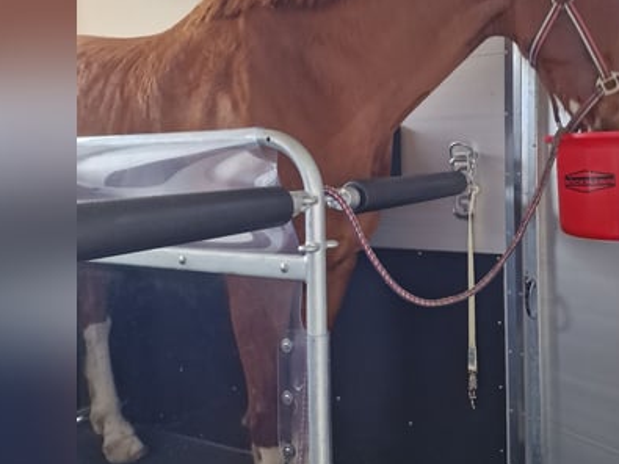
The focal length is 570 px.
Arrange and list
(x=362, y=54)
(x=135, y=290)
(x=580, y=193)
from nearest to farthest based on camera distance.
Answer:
(x=580, y=193) < (x=362, y=54) < (x=135, y=290)

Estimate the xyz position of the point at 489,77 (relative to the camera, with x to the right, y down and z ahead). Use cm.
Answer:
(45, -39, 137)

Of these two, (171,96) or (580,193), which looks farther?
(171,96)

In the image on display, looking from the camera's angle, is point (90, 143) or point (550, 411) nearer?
point (90, 143)

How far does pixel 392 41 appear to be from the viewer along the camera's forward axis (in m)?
1.17

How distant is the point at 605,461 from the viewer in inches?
48.0

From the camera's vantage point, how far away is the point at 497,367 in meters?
1.38

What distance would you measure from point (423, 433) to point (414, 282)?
1.32 ft

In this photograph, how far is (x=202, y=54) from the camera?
129cm

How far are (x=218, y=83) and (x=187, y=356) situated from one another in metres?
0.65

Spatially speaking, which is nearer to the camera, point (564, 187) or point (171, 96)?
point (564, 187)

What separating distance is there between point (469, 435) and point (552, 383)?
267mm

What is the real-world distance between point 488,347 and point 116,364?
101 cm

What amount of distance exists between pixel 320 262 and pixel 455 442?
0.99 meters

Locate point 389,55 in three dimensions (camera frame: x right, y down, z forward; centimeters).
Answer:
(17, -38, 118)

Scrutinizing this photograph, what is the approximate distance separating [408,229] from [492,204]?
251 mm

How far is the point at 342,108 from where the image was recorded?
1.23 meters

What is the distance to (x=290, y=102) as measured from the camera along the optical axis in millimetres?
1215

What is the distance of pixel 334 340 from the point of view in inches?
65.3

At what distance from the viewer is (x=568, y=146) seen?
972 millimetres

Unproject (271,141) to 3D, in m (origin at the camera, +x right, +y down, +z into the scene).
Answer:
(-0.05, -0.12, 0.75)

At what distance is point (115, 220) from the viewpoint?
1.81 feet

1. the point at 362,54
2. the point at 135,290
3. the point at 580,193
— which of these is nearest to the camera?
the point at 580,193
